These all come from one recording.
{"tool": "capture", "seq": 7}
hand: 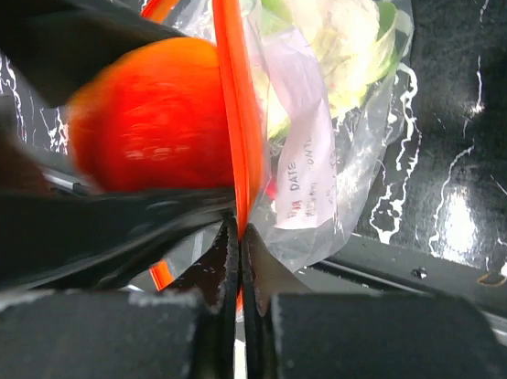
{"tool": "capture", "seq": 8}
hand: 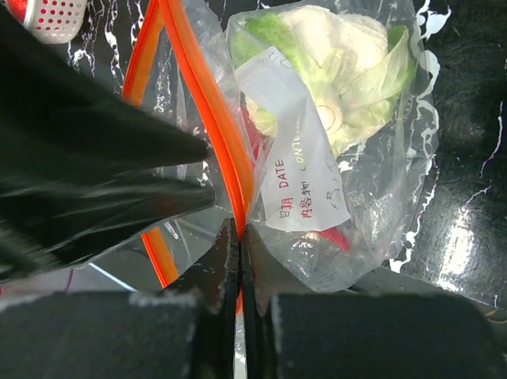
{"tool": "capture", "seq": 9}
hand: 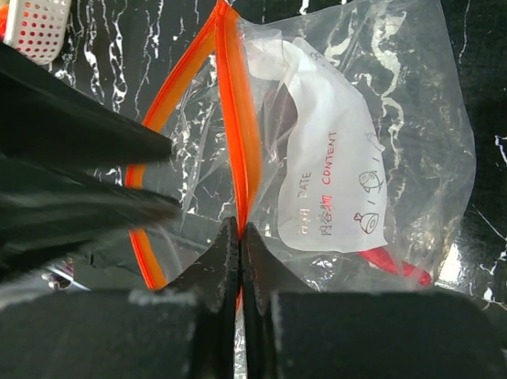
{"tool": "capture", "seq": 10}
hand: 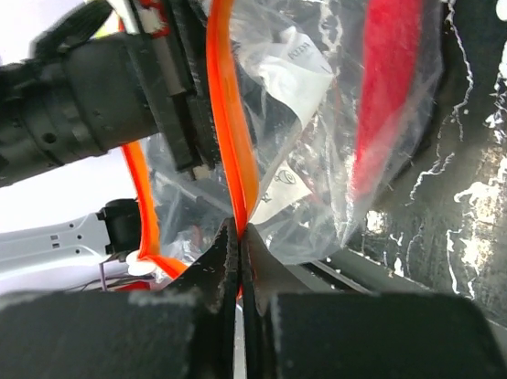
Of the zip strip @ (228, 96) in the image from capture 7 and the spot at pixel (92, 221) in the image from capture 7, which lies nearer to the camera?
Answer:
spot at pixel (92, 221) in the image from capture 7
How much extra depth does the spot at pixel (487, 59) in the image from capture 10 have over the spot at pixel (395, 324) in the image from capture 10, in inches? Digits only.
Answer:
6.3
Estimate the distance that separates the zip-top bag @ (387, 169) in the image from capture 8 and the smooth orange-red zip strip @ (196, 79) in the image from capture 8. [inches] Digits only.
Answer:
8.6
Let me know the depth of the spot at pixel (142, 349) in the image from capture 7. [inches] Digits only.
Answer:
1.2
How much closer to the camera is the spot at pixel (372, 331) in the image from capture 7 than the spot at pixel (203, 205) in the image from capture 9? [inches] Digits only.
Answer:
14.7
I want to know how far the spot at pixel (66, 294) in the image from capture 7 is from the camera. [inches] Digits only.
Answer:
1.4
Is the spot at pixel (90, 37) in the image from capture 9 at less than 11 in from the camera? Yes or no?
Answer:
No
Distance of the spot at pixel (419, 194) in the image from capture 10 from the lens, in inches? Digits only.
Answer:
9.6
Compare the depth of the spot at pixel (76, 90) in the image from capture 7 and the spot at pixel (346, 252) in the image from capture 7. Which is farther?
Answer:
spot at pixel (346, 252) in the image from capture 7
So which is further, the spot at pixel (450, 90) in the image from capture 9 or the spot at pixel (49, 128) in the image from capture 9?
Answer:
spot at pixel (450, 90) in the image from capture 9
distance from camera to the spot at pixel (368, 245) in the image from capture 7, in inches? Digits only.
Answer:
12.4
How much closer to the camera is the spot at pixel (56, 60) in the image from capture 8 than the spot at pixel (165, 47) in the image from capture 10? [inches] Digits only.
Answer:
1.1
